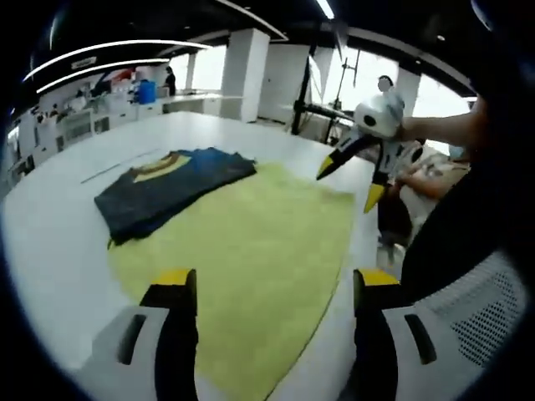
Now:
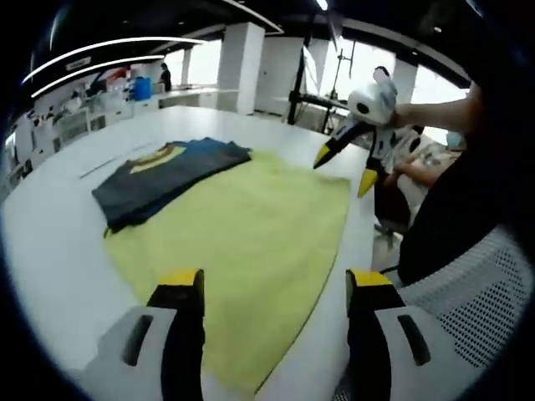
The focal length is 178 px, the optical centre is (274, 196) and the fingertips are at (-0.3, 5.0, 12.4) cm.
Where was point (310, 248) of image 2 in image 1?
[316, 263]
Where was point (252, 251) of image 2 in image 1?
[257, 267]
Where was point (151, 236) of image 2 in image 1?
[156, 250]
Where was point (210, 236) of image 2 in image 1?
[216, 252]
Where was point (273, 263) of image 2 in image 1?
[279, 278]
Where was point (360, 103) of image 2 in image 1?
[367, 115]
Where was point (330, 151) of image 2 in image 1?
[334, 163]
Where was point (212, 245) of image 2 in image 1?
[218, 261]
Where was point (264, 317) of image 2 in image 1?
[270, 330]
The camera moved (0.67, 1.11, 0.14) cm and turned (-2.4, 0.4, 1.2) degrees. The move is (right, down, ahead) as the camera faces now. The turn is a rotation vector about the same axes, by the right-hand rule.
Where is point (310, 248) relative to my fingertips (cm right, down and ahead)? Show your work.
Same point in image 1: (316, 263)
Lens distortion: small
Without the rotation = (316, 263) rotated by (2.4, -0.4, -1.2) degrees = (315, 254)
Disparity in y = 254 − 248 = 6 px, too small to triangulate
Estimated depth ≈ 19.7 cm
Right of the camera ≈ 4.1 cm
Down from the camera ≈ 6.1 cm
Offset = (right, down, depth) − fingertips = (4.1, 6.1, 19.7) − (-0.3, 5.0, 12.4) = (4.4, 1.1, 7.3) cm
Is that point where the fingertips would close? no
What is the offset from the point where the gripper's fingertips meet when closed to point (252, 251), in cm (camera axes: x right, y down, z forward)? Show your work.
Same point in image 1: (257, 267)
Lens distortion: small
Without the rotation = (257, 267) rotated by (2.4, -0.4, -1.2) degrees = (257, 259)
Disparity in y = 259 − 251 = 8 px, too small to triangulate
Estimated depth ≈ 18.2 cm
Right of the camera ≈ -2.4 cm
Down from the camera ≈ 5.9 cm
Offset = (right, down, depth) − fingertips = (-2.4, 5.9, 18.2) − (-0.3, 5.0, 12.4) = (-2.1, 0.9, 5.8) cm
Is that point where the fingertips would close? no
